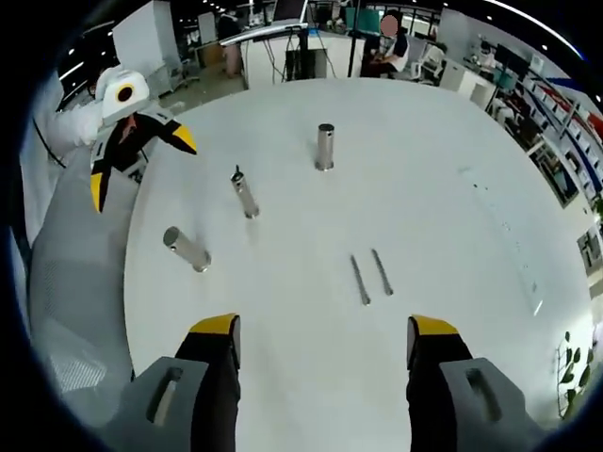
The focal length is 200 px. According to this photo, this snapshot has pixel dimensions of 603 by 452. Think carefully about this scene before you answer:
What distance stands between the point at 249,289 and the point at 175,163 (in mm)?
280

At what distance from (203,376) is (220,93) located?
311.8cm

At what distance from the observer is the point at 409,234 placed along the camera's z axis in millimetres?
217

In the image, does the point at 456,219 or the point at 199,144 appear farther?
the point at 199,144

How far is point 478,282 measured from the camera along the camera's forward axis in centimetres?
18.3

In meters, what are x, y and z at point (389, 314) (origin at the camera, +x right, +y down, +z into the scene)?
(0.074, 0.083, 0.173)

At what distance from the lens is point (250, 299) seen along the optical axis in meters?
0.181

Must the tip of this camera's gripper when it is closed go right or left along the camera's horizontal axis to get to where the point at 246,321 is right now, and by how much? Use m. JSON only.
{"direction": "left", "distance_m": 0.069}

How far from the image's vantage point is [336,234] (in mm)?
217

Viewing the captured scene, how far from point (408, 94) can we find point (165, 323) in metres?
0.734

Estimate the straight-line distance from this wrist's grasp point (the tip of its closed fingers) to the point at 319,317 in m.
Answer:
0.052

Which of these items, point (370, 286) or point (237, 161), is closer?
point (370, 286)

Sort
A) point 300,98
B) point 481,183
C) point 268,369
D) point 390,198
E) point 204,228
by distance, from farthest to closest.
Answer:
point 300,98
point 481,183
point 390,198
point 204,228
point 268,369

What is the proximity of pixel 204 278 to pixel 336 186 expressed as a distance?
0.192 m

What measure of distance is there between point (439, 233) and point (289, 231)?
18.6 centimetres

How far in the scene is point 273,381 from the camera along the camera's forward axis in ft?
0.464

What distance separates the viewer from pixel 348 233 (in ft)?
0.714

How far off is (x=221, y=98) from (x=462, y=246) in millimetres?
627

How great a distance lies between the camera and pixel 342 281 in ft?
0.627

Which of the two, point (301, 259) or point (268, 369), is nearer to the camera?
point (268, 369)

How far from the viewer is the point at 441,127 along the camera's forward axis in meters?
0.355

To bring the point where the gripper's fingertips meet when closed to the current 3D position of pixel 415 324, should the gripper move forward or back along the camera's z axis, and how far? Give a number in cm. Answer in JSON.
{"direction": "back", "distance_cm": 4.0}

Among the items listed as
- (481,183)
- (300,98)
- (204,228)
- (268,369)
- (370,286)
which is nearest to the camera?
(268,369)

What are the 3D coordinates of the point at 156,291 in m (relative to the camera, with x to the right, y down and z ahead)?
(-0.190, 0.075, 0.177)

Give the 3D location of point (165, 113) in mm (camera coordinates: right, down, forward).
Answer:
(-213, -167, 188)

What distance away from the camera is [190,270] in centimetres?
19.3

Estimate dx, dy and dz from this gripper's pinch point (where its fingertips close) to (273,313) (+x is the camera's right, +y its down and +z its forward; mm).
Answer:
(-42, 17, 50)
